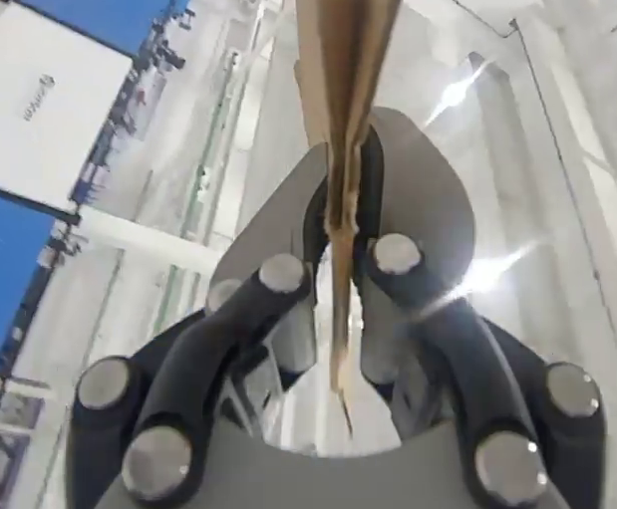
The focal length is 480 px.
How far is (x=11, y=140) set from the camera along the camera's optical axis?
3.098 metres

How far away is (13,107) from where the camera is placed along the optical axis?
3148mm

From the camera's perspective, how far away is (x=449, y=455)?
0.068m

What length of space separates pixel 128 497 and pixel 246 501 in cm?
1.5

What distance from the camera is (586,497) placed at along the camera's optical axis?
0.218 feet

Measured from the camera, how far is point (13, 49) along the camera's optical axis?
323.5 centimetres

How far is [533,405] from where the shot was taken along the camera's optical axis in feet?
0.246

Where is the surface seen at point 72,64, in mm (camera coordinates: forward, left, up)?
(3454, 1806, 1437)

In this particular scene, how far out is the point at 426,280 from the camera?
8.5cm

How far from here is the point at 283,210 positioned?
10.3 centimetres

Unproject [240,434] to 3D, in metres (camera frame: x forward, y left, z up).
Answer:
(0.071, 0.009, -0.024)

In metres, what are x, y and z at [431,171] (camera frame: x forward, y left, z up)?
(0.104, -0.028, 0.018)

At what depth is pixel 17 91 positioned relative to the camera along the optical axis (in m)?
3.182

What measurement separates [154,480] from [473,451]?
0.130 feet

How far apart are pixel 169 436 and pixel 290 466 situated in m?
0.016
